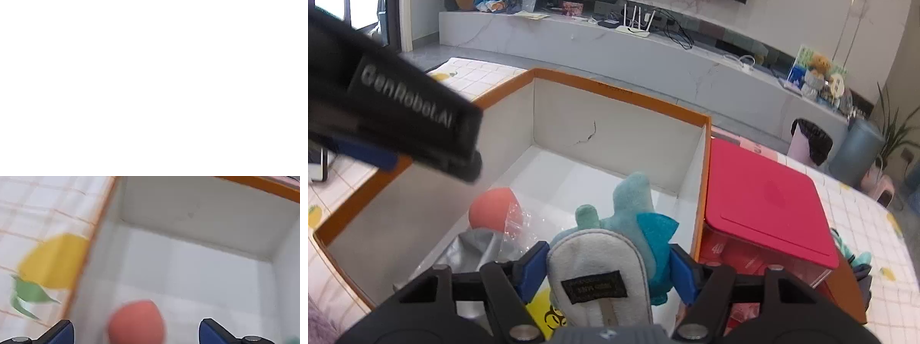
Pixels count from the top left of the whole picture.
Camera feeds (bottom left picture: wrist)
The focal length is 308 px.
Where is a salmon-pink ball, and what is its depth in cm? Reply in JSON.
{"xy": [137, 327], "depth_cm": 24.3}
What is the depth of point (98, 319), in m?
0.289
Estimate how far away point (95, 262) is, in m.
0.250
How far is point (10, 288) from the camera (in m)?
0.291
